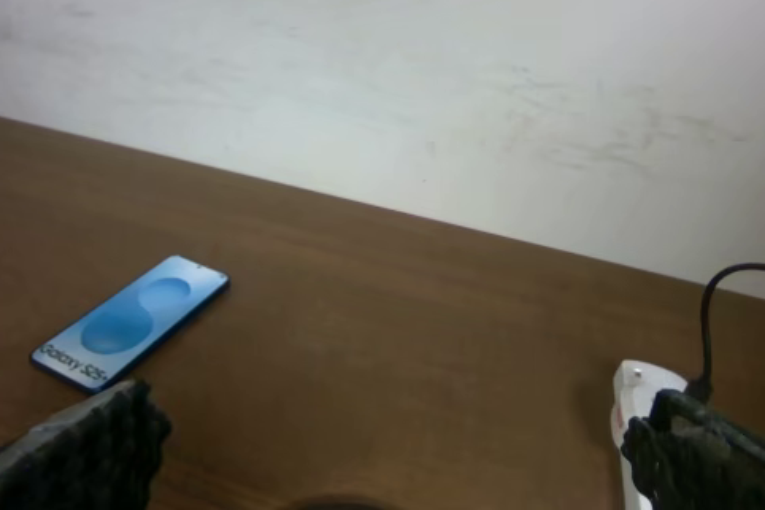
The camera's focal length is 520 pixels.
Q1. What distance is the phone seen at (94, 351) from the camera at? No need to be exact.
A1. Approx. 41 cm

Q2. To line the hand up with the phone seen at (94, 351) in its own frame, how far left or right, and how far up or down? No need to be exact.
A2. Left: 25 cm; down: 19 cm

